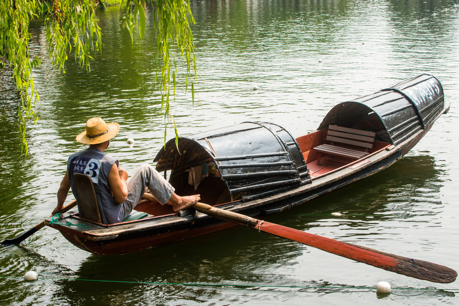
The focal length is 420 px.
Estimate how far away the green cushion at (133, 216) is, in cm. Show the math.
Opposite edges: (123, 219), (148, 214)
Physical size ≈ 35.2 cm
Size in pixels = sqrt((148 - 123)^2 + (219 - 214)^2) = 25 px
Distance from the camera = focal length * physical size / size in pixels = 420 * 35.2 / 25 = 591.4 cm
